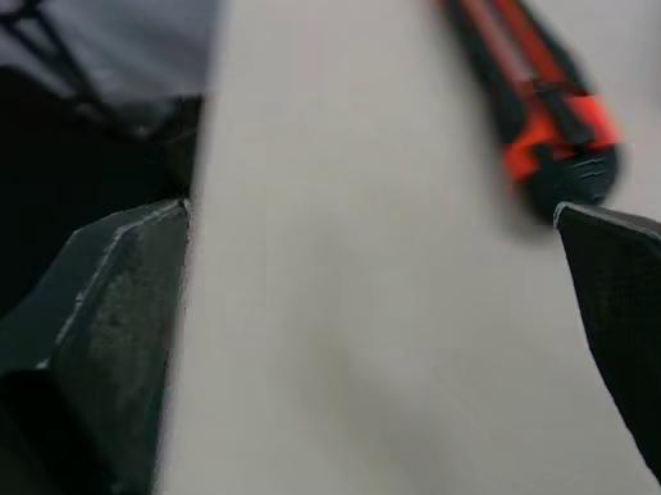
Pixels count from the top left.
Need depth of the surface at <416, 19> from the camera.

about 9.6 inches

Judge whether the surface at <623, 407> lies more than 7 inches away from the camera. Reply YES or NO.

NO

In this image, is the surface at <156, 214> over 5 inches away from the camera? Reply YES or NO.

NO

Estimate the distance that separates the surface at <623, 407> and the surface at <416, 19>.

about 8.6 inches

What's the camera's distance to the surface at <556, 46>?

about 8.1 inches

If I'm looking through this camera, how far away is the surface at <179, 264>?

about 3.5 inches

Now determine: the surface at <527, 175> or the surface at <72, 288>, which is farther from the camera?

the surface at <527, 175>

